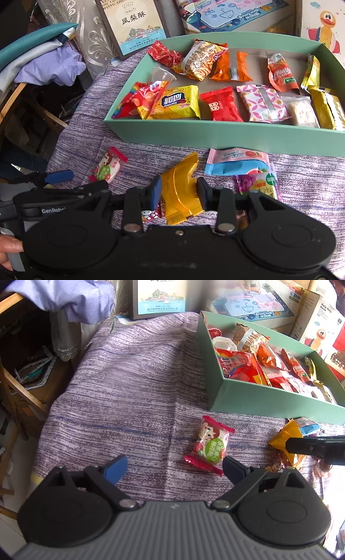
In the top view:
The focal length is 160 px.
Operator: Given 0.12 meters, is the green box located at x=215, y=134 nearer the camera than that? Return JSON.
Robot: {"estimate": false}
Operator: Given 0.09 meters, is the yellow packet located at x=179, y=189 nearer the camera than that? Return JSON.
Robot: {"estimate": false}
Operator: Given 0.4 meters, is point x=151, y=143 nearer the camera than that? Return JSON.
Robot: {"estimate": true}
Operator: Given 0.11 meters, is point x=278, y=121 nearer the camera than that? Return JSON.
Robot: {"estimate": false}
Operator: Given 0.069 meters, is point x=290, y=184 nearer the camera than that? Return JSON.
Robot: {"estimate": false}
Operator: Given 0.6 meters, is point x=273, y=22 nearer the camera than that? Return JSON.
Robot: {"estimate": true}
